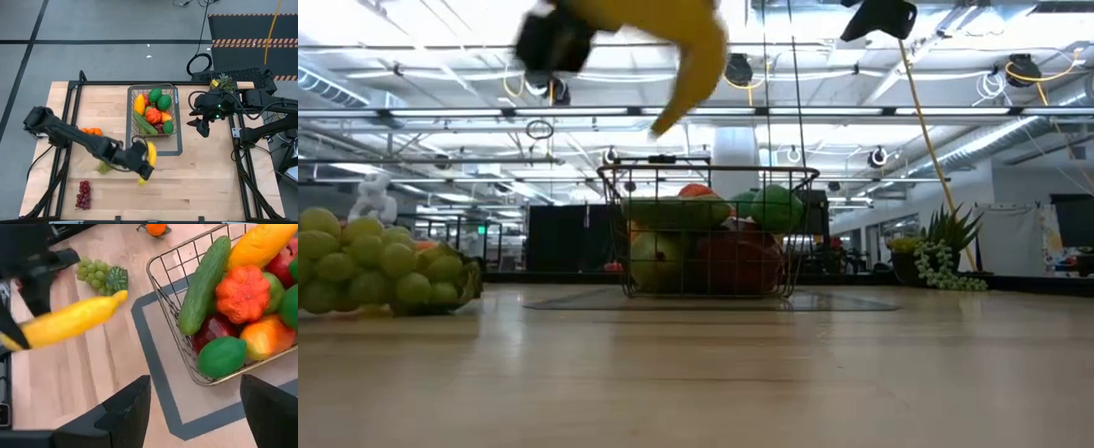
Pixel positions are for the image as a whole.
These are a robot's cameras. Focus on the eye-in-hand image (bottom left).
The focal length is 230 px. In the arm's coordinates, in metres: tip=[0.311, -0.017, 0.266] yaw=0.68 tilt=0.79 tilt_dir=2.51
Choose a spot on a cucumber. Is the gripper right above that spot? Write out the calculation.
Cucumber: pixel (204, 275)
Where the gripper would land: (223, 422)
Offset right in the image ≈ -0.006 m
Offset up in the image ≈ 0.198 m
Image right, in the arm's axes = (cos(yaw), sin(yaw)) = (cos(0.68), sin(0.68)) = (0.778, 0.629)
Image up, in the arm's axes = (-sin(yaw), cos(yaw)) = (-0.629, 0.778)
Move = offset right * image right + offset up * image up = -0.006 * (0.778, 0.629) + 0.198 * (-0.629, 0.778) = (-0.129, 0.150) m
Target = tip + move = (0.311, -0.017) + (-0.129, 0.150) = (0.182, 0.133) m
Length of the move = sqrt((-0.129)^2 + 0.150^2) = 0.198 m
Lined up (within 0.02 m)? 0.198 >= 0.02, so no
